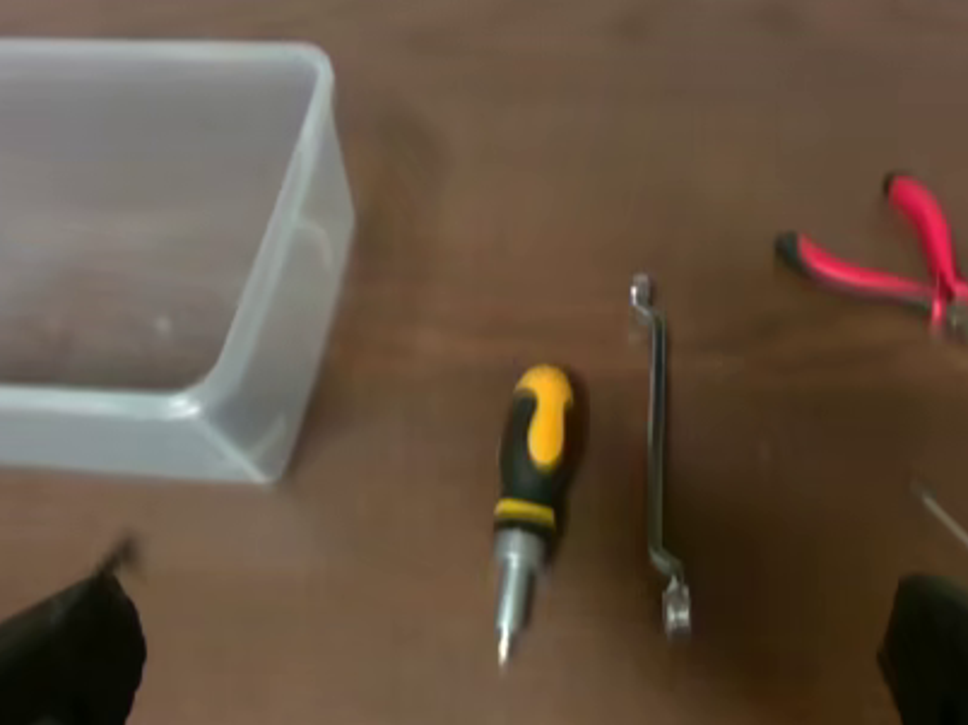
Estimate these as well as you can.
In the direction the fingers point, how far is the screwdriver located at (538,461) ahead of the jaws?
=> approx. 7.4in
The screwdriver located at (538,461) - right of the hand or not?
=> yep
